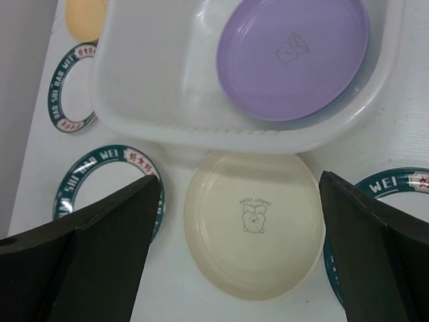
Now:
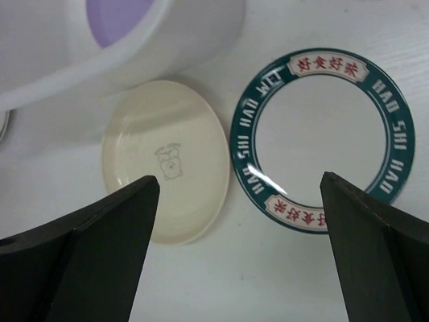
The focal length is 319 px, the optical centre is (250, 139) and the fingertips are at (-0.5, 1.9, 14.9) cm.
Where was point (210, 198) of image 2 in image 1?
[286, 266]
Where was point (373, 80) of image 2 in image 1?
out of view
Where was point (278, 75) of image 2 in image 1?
[395, 181]
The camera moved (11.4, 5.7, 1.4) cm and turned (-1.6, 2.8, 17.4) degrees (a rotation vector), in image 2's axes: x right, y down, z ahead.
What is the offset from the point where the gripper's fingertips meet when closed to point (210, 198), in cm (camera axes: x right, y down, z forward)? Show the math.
Same point in image 1: (286, 266)
Lens distortion: small
With the camera's turn undone = (286, 266) rotated by (1.6, -2.8, -17.4) degrees = (305, 241)
Parallax in x = 305 - 210 = 95 px
Pixels from centre = 305 - 250 = 55 px
Depth = (focal length * move right - pixels from centre * move ahead) / parallax = (319 * 11.4 - 55 * 1.4) / 95 = (3636.6 - 77) / 95 = 3559.6 / 95 = 37.5 cm
Right of the camera = (x - centre x) * depth / focal length = (210 - 250) * 37.5 / 319 = -4.7 cm
Down from the camera = (y - centre y) * depth / focal length = (198 - 139) * 37.5 / 319 = 6.9 cm
Offset = (right, down, depth) - fingertips = (-4.7, 6.9, 37.5) - (-0.5, 1.9, 14.9) = (-4.2, 5.0, 22.6) cm
Is that point where the fingertips would close? no
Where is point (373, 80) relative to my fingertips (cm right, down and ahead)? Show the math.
Same point in image 1: out of view, so can't triangulate
Estimated depth: about 29.1 cm
Right of the camera = (x - centre x) * depth / focal length = (373 - 250) * 29.1 / 319 = 11.2 cm
Down from the camera = (y - centre y) * depth / focal length = (80 - 139) * 29.1 / 319 = -5.4 cm
Offset = (right, down, depth) - fingertips = (11.2, -5.4, 29.1) - (-0.5, 1.9, 14.9) = (11.7, -7.3, 14.2) cm
Is that point where the fingertips would close? no
